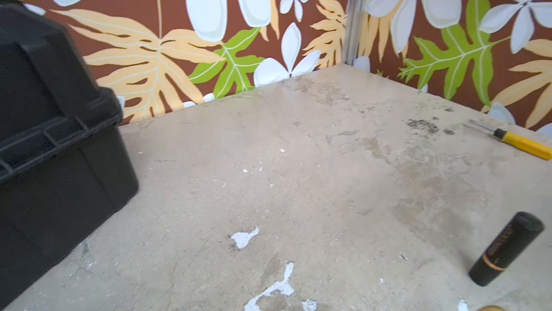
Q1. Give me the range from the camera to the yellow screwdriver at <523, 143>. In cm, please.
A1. It's 41.6 centimetres away.

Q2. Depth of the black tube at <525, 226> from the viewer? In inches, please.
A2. 7.6 inches or so.

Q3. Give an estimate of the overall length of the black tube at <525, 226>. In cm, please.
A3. Around 7.8 centimetres long.

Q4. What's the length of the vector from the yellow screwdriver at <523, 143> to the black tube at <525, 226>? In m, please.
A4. I get 0.314 metres.

